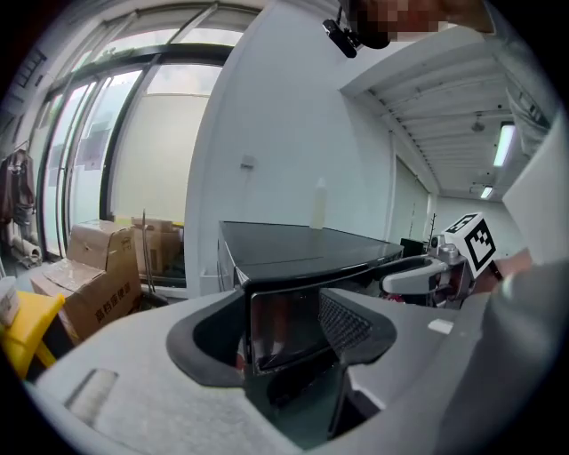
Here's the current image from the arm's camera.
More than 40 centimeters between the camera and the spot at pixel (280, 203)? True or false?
True
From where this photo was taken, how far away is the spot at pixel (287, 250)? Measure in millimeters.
234 millimeters
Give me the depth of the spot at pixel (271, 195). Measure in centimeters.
95 centimeters
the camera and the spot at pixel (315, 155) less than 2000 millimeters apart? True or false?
True
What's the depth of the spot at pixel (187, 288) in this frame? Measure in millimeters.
783 millimeters
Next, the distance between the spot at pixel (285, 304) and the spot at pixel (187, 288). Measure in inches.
40 inches
